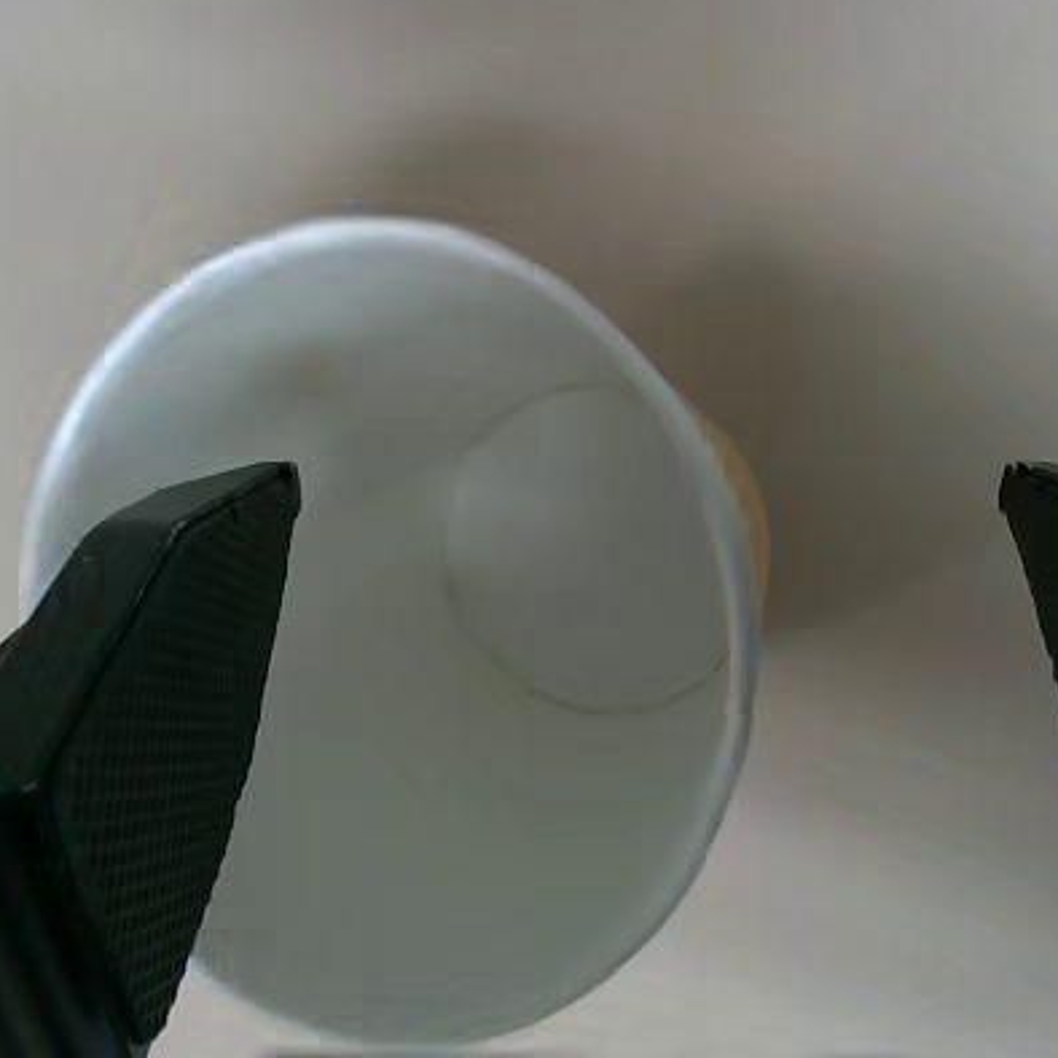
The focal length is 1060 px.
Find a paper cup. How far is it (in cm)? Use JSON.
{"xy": [514, 680], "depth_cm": 16.2}
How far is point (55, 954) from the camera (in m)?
0.061
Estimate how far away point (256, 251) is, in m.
0.096
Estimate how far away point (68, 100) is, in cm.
21.7
